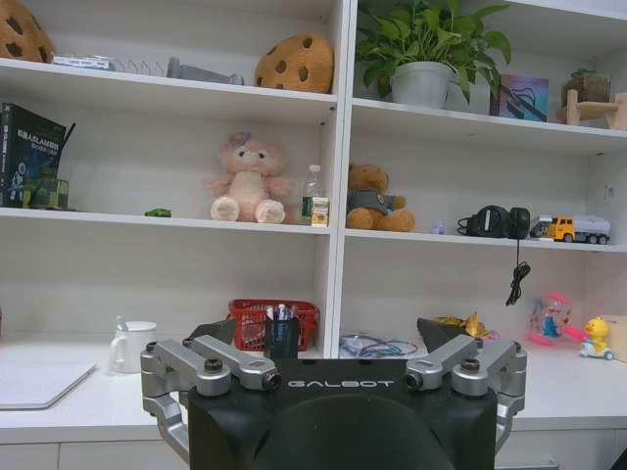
- depth check: the spot at pixel (559, 143) beyond the red basket at (245, 320)? (Y/N)
- Y
- depth check: the pens at (283, 313) beyond the spot at pixel (409, 252)? (Y/N)
- N
- depth check: the spot at pixel (295, 117) beyond the spot at pixel (474, 259)? (Y/N)
- N
- The spot at pixel (263, 269) — depth in inches? Reply in plain English.
- The spot at pixel (263, 269) lies at roughly 47.5 inches from the camera.
- need distance the spot at pixel (474, 259) to the pens at (283, 313)
[inches] Reply in plain English.
- The spot at pixel (474, 259) and the pens at (283, 313) sit about 28.3 inches from each other.
- Now find how far the spot at pixel (295, 117) is from the red basket at (245, 320). [inches] Reply in plain English.
- A straight line from the red basket at (245, 320) to the spot at pixel (295, 117) would be 23.5 inches long.
- How far away does the spot at pixel (290, 113) sit from the point where this was shot in inches? Reply in plain English.
- Seen from the camera, the spot at pixel (290, 113) lies at a depth of 43.2 inches.
